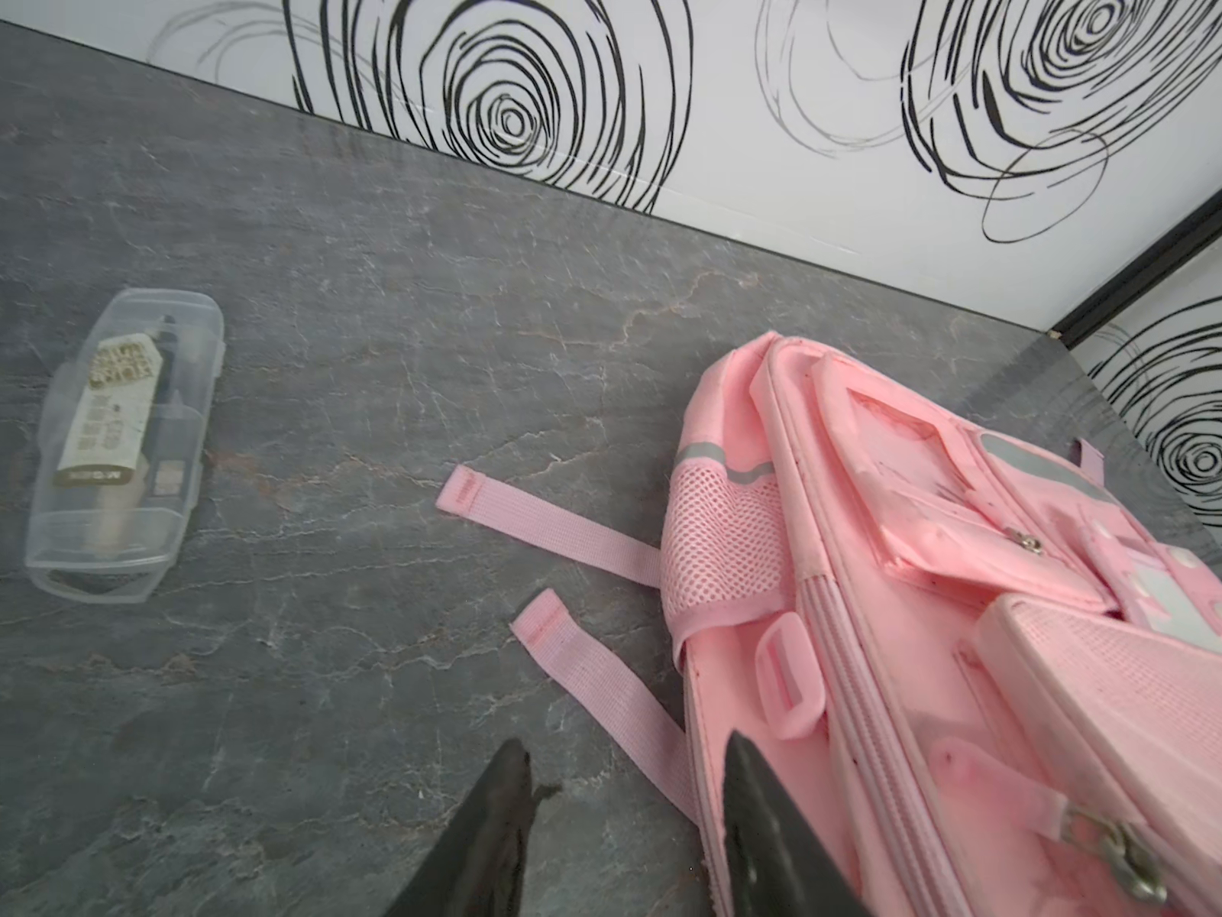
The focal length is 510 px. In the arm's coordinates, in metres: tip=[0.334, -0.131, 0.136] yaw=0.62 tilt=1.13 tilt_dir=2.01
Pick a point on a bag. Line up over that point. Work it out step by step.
Bag: at (1039, 730)
Where the gripper would land: (497, 818)
Gap right in the picture ~ 0.114 m
Gap up in the picture ~ 0.011 m
Picture right, in the arm's axes = (cos(yaw), sin(yaw)) = (cos(0.62), sin(0.62)) = (0.814, 0.581)
Picture up, in the arm's axes = (-sin(yaw), cos(yaw)) = (-0.581, 0.814)
Move = gap right * picture right + gap up * picture up = 0.114 * (0.814, 0.581) + 0.011 * (-0.581, 0.814) = (0.086, 0.075) m
Goal = tip + move = (0.334, -0.131) + (0.086, 0.075) = (0.420, -0.056) m
Length of the move = sqrt(0.086**2 + 0.075**2) = 0.114 m
Lined up before the move (within 0.02 m)? 0.114 >= 0.02, so no
